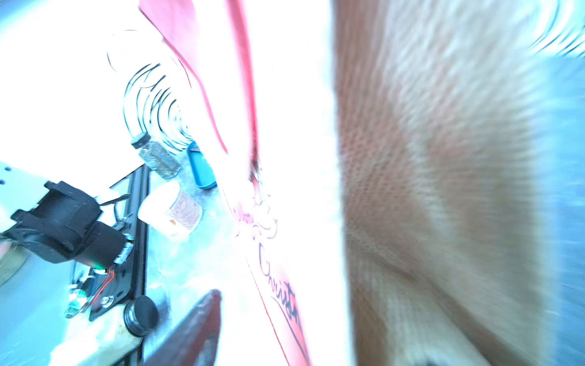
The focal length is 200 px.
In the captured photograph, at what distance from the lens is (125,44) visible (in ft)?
1.591

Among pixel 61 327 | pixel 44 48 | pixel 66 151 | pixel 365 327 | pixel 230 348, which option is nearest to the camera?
pixel 365 327

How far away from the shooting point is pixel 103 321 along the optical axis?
0.804 ft

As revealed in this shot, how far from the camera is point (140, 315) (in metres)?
0.249

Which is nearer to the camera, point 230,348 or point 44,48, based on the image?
point 230,348

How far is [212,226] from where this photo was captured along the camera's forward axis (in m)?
0.349

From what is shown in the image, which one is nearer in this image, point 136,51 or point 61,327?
point 61,327

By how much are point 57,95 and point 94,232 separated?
0.374 meters

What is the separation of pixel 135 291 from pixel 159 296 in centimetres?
5.3

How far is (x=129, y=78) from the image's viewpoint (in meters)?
0.514

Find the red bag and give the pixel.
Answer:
[285, 304]

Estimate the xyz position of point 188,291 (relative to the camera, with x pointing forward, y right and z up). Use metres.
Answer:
(0.285, -0.137, -0.142)

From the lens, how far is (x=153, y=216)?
0.321 m

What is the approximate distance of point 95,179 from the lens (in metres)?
0.580

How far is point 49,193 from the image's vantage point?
0.945 ft

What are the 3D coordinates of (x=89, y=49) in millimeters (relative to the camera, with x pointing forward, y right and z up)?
(464, -449, 281)

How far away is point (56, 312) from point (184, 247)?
9.43 inches

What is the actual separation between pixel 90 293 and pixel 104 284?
0.021 metres
